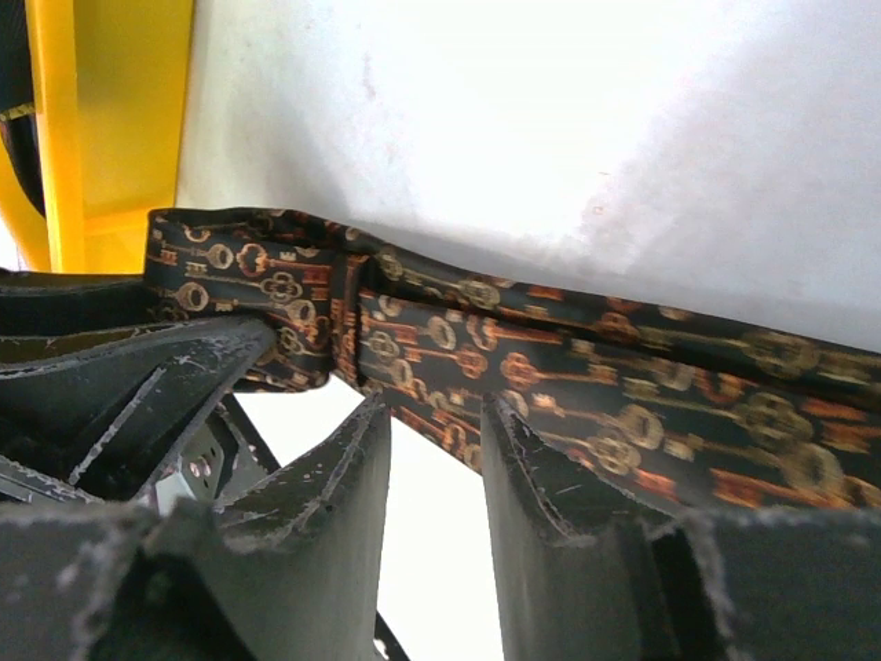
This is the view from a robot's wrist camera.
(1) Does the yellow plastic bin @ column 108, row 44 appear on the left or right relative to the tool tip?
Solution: Left.
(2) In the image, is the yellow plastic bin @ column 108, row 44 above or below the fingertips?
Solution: Above.
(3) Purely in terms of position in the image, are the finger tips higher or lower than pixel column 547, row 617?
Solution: Higher.
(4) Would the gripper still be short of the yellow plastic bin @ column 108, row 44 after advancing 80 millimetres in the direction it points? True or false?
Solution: True.
